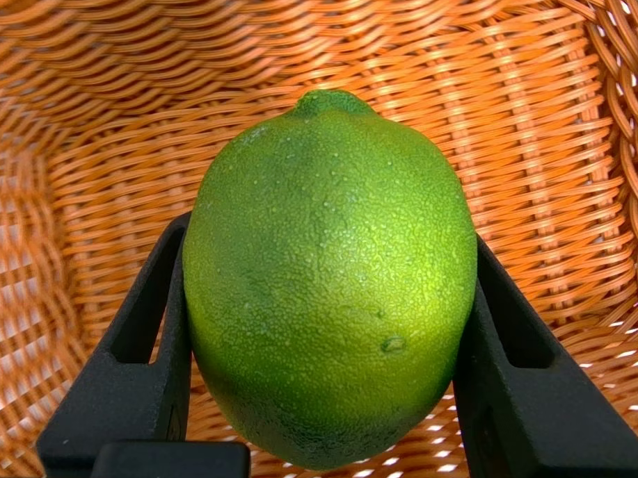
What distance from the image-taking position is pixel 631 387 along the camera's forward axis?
150 millimetres

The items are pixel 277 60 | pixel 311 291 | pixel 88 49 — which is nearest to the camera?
pixel 311 291

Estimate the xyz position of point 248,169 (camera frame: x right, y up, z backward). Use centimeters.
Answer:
(-1.4, 1.3, -8.7)

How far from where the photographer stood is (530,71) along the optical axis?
0.183m

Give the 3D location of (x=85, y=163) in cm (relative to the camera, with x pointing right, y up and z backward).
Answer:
(-10.3, 3.3, -19.0)

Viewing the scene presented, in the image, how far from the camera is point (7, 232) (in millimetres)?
171

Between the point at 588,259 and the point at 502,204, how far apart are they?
0.125ft

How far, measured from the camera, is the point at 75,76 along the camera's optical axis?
0.529ft

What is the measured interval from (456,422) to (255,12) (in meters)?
0.154

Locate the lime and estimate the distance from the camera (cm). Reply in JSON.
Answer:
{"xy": [330, 284], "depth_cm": 7.7}

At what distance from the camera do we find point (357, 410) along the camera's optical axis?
84mm

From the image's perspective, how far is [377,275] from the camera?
7.8 centimetres

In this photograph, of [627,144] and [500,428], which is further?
[627,144]

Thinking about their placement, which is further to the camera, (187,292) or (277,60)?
(277,60)

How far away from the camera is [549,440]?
0.072 meters

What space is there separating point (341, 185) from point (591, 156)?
0.144 meters

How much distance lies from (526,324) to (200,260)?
0.221 feet

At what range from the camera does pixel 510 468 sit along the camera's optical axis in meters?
0.077
